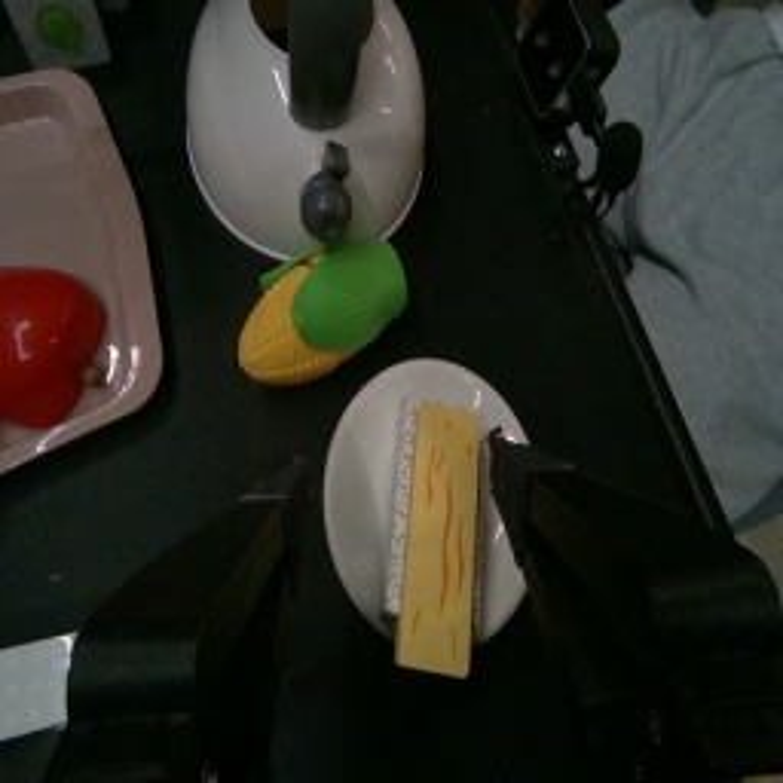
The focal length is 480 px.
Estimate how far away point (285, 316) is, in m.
0.185
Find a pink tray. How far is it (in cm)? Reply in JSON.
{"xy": [65, 194], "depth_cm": 21.7}
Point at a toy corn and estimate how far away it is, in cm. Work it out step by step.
Pixel: (316, 310)
Edge pixels: (241, 351), (402, 270)
Size in pixels = sqrt((402 - 241)^2 + (351 - 270)^2) = 180 px
Physical size ≈ 7.0 cm
Depth = focal length * physical size / size in pixels = 480 * 7.0 / 180 = 18.7 cm
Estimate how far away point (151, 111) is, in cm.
23.6
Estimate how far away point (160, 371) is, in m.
0.195
